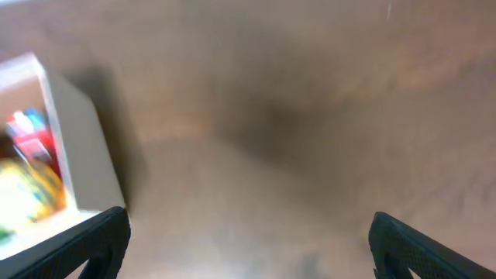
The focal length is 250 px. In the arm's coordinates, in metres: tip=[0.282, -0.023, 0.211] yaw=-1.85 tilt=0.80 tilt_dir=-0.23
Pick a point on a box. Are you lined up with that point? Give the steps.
Box: pixel (33, 87)
Spot straight below the gripper: (256, 234)
Gap right in the picture: about -0.256 m
Gap up in the picture: about 0.156 m
Picture right, in the arm's axes = (cos(yaw), sin(yaw)) = (cos(-1.85), sin(-1.85)) = (-0.276, -0.961)
Picture up, in the arm's axes = (-sin(yaw), cos(yaw)) = (0.961, -0.276)
Move = gap right * picture right + gap up * picture up = -0.256 * (-0.276, -0.961) + 0.156 * (0.961, -0.276) = (0.221, 0.203) m
Goal = tip + move = (0.282, -0.023) + (0.221, 0.203) = (0.503, 0.180) m
Distance to move = sqrt(0.221^2 + 0.203^2) = 0.300 m
Lined up (within 0.02 m)? 0.300 >= 0.02, so no
